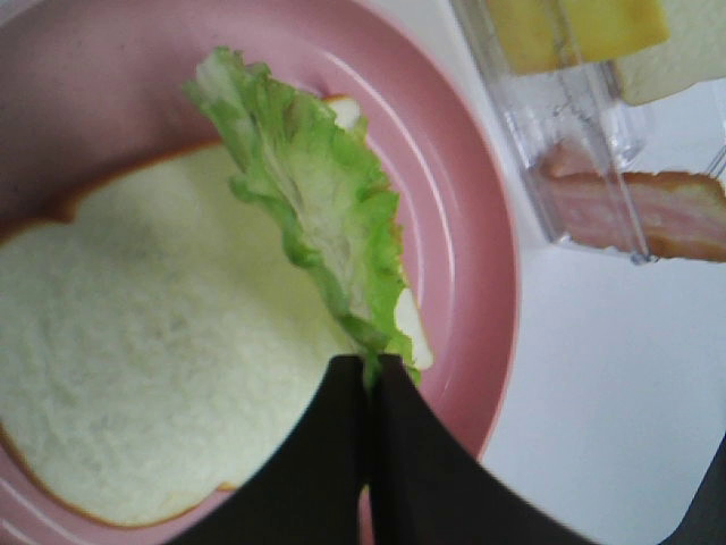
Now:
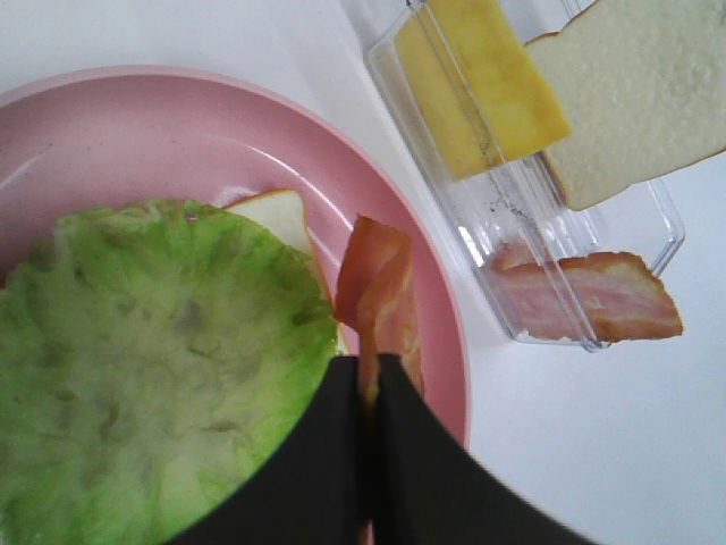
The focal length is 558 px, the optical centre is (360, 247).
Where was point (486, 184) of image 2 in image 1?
[552, 85]
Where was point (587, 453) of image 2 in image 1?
[607, 351]
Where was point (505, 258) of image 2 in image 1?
[559, 164]
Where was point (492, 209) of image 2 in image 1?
[556, 113]
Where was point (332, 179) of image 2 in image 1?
[393, 81]
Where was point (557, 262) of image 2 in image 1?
[620, 176]
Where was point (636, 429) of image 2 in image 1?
[654, 327]
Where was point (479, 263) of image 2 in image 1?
[527, 165]
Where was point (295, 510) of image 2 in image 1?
on the gripper
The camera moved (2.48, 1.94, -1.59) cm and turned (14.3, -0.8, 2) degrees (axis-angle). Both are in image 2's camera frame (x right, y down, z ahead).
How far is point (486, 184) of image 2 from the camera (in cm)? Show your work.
Same point in image 1: (552, 85)
Lens distortion: small
With the camera's turn undone = (552, 85) rotated by (-14.3, 0.8, -2) degrees = (550, 222)
Shift in x = 550 - 486 = 64 px
Pixels from centre = 550 - 360 = 190 px
Depth = (focal length * move right - pixels from centre * move ahead) / shift = (558 * 2.48 - 190 * (-1.59)) / 64 = (1383.84 - (-302.1)) / 64 = 1685.94 / 64 = 26.3 cm
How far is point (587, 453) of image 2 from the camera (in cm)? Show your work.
Same point in image 1: (607, 351)
Lens distortion: small
With the camera's turn undone = (607, 351) rotated by (-14.3, 0.8, -2) degrees = (643, 497)
Shift in x = 643 - 587 = 56 px
Pixels from centre = 643 - 360 = 283 px
Depth = (focal length * move right - pixels from centre * move ahead) / shift = (558 * 2.48 - 283 * (-1.59)) / 56 = (1383.84 - (-449.97)) / 56 = 1833.81 / 56 = 32.7 cm
